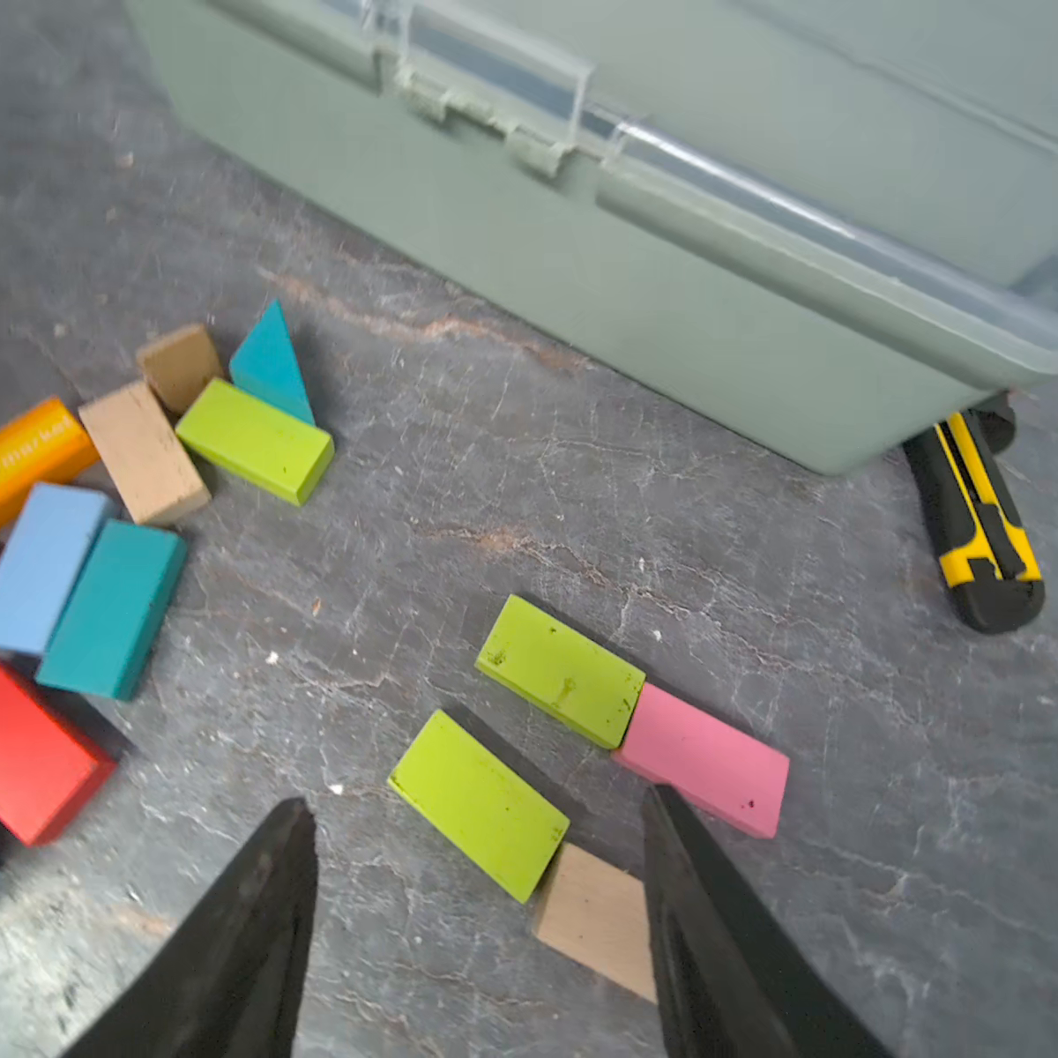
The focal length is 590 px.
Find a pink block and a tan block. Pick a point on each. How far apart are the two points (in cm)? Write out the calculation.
Pink block: at (678, 747), depth ≈ 22.3 cm
Tan block: at (144, 457), depth ≈ 24.8 cm
Gap in the image plane ≈ 23.9 cm
Depth gap = 24.8 - 22.3 = 2.5 cm
Total distance = √(gap in the image plane² + depth gap²) = √(23.9² + 2.5²) = 24.0 cm
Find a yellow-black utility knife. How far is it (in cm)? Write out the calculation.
Position in the image: (978, 538)
Edges: (932, 543), (1015, 510)
Size in the image = √((1015 - 932)² + (543 - 510)²) = 89 px
Real size ≈ 4.2 cm
Distance from the camera = focal length × real size / size in the image = 590 × 4.2 / 89 = 27.8 cm
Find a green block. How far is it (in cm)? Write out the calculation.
Position in the image: (490, 813)
Edges: (410, 745), (548, 863)
Size in the image = √((548 - 410)² + (863 - 745)²) = 182 px
Real size ≈ 6.0 cm
Distance from the camera = focal length × real size / size in the image = 590 × 6.0 / 182 = 19.5 cm
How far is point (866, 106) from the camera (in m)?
0.187
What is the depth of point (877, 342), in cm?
21.3
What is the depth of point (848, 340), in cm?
21.9
